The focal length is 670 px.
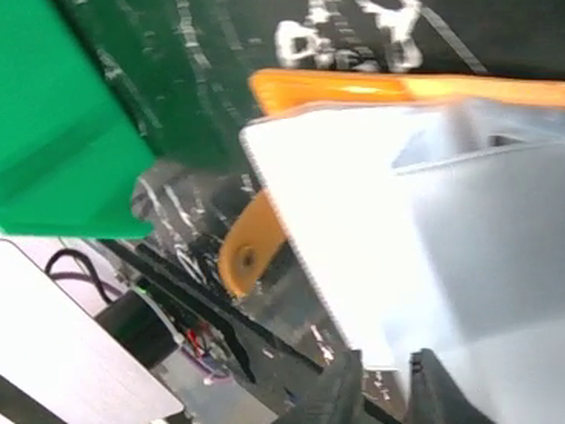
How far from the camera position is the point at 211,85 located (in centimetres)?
24.8

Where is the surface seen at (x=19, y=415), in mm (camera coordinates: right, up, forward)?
(-80, -63, 216)

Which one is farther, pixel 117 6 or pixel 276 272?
pixel 276 272

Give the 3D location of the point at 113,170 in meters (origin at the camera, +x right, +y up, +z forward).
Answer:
(-0.078, 0.019, 0.336)

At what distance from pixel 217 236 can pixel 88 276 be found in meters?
0.344

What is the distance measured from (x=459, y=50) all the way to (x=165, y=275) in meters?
0.414

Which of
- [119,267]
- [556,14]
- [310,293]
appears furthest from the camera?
[119,267]

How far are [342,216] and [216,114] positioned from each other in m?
0.096

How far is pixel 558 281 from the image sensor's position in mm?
133

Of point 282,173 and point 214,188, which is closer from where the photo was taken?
point 282,173

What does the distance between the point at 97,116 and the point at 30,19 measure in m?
0.047

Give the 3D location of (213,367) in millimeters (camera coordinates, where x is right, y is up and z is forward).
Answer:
(-60, -139, 603)

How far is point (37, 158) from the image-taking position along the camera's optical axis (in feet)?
1.018

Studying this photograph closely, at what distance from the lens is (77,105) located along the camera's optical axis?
323 mm

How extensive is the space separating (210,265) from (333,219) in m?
0.233

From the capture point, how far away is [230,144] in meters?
0.268

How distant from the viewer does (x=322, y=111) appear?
0.169m

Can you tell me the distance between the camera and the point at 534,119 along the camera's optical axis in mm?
124

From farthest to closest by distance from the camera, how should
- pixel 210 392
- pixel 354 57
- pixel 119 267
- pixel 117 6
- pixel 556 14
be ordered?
1. pixel 210 392
2. pixel 119 267
3. pixel 117 6
4. pixel 354 57
5. pixel 556 14

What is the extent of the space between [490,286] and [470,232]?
0.015 meters

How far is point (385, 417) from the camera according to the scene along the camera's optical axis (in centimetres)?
35.0

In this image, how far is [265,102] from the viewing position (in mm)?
198

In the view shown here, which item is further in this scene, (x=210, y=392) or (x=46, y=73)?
(x=210, y=392)
